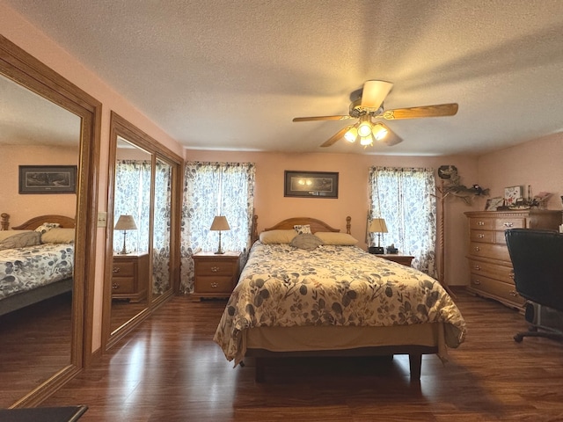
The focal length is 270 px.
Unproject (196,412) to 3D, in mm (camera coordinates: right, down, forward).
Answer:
(-533, 1267, 1669)

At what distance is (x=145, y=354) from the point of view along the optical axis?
2.34 meters

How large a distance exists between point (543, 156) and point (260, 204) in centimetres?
400

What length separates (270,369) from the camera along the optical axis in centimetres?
214

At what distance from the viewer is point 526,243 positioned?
8.32 feet

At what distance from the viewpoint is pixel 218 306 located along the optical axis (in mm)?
3645

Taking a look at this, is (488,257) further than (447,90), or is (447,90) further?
(488,257)

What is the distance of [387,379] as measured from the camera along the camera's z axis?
203 cm

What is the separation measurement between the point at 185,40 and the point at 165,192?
2.53 m

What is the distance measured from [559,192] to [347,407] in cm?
383

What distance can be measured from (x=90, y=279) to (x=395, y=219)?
4184 mm

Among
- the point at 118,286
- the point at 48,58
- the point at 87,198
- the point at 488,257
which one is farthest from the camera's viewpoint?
the point at 488,257

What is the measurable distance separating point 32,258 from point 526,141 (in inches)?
224

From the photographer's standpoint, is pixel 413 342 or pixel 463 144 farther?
pixel 463 144

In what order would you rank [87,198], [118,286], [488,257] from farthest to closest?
[488,257] > [118,286] > [87,198]

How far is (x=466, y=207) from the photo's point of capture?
182 inches

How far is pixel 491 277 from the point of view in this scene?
3.81 metres

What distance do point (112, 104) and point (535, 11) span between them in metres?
3.06

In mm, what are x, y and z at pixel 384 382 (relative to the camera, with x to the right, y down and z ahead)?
(772, 1285, 1986)

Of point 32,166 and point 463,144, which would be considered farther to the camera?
point 463,144

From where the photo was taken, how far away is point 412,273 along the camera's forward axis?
2.12 m

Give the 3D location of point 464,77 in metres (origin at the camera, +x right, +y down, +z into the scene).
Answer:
(1.44, -1.05, 2.10)

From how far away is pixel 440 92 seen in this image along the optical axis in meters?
2.34
